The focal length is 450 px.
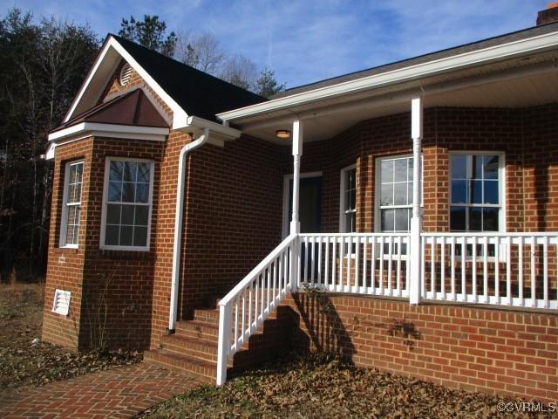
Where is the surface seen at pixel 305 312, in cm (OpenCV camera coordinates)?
(40, 155, 680)

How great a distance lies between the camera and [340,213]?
8688 mm

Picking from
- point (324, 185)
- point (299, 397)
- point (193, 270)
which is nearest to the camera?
point (299, 397)

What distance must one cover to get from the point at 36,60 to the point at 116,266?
17.5 metres

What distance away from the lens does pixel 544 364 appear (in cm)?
486

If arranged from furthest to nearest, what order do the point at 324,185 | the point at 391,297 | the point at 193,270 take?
1. the point at 324,185
2. the point at 193,270
3. the point at 391,297

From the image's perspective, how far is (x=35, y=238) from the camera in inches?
782

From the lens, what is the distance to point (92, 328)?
7.76m

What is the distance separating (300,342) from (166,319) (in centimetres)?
242

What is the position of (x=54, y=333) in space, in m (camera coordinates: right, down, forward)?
(-4.16, 2.29, 8.32)

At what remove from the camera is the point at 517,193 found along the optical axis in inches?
270

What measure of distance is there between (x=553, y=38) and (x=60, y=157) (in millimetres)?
8477

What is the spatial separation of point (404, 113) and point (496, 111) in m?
1.40

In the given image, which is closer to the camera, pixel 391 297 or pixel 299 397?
pixel 299 397

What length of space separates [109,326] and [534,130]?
7.63 meters

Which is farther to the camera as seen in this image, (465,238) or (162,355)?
(162,355)

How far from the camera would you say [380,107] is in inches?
279

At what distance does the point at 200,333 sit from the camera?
271 inches

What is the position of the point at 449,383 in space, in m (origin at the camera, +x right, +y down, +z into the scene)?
(2.05, 2.10, 5.41)

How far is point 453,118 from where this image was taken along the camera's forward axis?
711cm

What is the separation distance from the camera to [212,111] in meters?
8.45

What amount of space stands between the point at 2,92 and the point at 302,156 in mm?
16772

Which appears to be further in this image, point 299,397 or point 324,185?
point 324,185
